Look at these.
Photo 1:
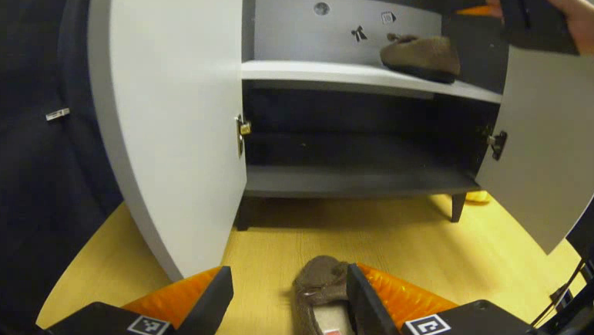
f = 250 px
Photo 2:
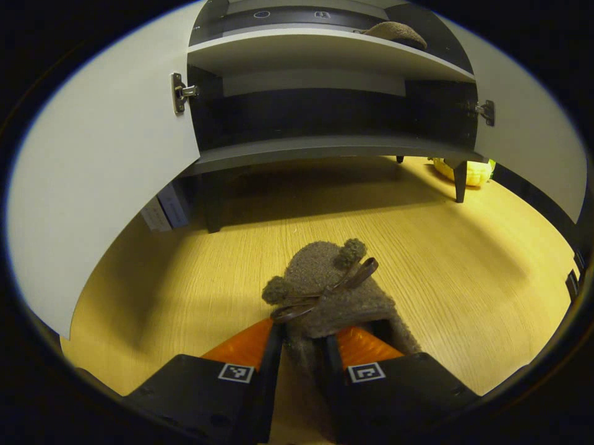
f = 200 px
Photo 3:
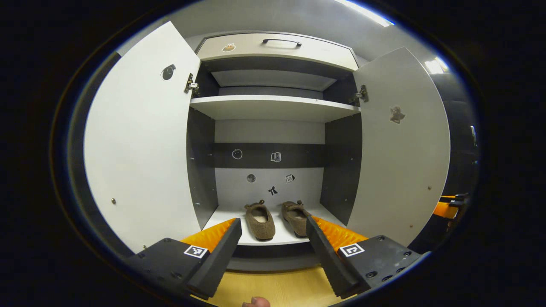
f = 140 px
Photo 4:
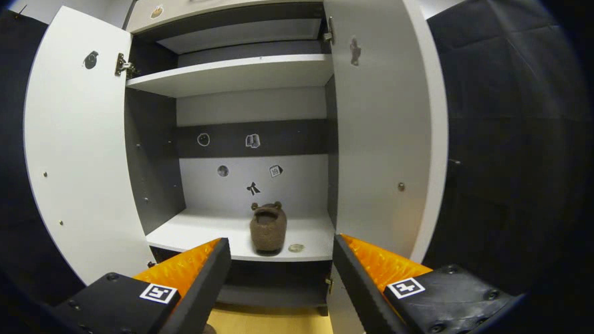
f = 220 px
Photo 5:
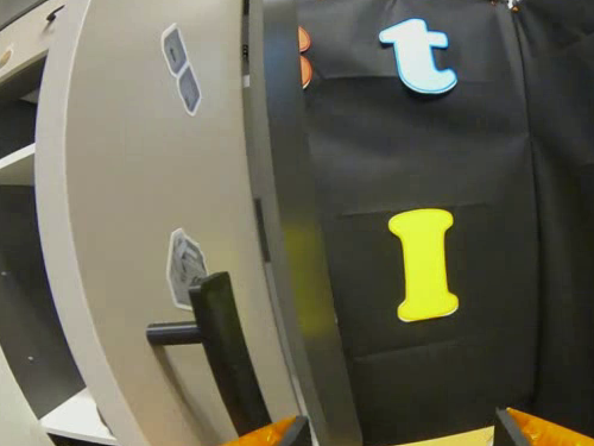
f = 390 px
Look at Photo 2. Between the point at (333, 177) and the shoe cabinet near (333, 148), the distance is 0.218 metres.
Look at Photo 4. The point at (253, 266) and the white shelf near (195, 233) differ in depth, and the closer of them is the white shelf near (195, 233).
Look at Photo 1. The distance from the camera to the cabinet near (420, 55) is 0.325 metres.
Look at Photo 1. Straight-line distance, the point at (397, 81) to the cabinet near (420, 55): 0.090 metres.
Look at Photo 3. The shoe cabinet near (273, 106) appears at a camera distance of 0.397 metres.
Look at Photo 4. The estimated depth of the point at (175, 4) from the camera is 0.283 metres.
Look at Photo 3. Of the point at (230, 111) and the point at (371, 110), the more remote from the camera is the point at (230, 111).
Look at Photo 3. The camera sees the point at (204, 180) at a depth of 0.435 metres.
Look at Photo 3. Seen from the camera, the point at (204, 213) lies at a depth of 0.397 metres.
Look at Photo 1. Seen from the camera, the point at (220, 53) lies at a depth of 0.218 metres.
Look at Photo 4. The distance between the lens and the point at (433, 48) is 0.106 metres.
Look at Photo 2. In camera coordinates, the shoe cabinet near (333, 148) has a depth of 0.192 metres.
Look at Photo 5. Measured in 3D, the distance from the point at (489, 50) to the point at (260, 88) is 0.948 metres.
